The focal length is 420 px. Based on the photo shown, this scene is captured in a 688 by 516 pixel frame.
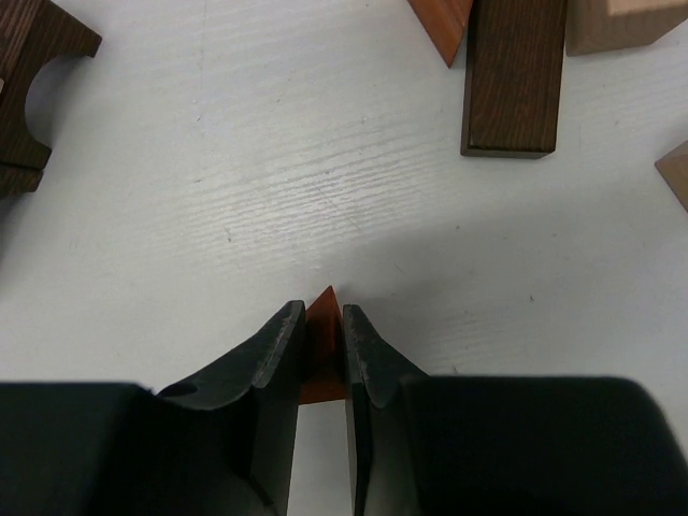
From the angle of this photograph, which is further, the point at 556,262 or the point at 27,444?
the point at 556,262

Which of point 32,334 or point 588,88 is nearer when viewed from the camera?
point 588,88

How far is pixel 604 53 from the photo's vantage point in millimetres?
150

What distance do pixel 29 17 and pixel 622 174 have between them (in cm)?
21.2

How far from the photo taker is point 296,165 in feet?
0.532

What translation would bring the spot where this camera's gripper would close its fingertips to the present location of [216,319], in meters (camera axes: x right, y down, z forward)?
(-0.044, 0.005, 0.020)

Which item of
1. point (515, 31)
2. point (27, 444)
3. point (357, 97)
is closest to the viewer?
point (27, 444)

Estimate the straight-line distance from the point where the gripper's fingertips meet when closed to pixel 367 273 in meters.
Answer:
0.025

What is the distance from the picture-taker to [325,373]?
13.7 centimetres

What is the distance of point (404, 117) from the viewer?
0.517ft

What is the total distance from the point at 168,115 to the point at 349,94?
0.237 ft

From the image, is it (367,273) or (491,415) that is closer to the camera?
(491,415)

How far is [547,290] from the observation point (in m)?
0.158

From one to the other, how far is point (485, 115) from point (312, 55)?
0.069 meters

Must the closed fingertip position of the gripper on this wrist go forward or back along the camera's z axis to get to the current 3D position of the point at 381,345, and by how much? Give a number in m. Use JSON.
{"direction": "back", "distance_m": 0.045}

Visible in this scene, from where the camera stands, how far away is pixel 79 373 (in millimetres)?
176

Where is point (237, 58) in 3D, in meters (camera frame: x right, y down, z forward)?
(-0.040, -0.080, 0.161)

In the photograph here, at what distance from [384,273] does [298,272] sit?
33mm

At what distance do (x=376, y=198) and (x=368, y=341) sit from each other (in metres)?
0.070

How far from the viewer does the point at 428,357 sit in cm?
16.3

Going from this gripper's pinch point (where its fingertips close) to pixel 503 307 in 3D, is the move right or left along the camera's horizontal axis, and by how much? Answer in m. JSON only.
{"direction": "right", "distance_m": 0.068}

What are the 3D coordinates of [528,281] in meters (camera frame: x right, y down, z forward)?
(0.071, 0.006, 0.158)

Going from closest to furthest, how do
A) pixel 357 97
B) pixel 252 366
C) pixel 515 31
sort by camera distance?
pixel 252 366 < pixel 515 31 < pixel 357 97

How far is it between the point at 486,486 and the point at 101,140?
0.611 feet

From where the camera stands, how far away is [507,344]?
0.525 feet

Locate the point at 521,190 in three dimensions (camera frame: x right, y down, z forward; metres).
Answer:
(0.068, -0.028, 0.156)

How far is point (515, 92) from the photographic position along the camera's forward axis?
14.0 cm
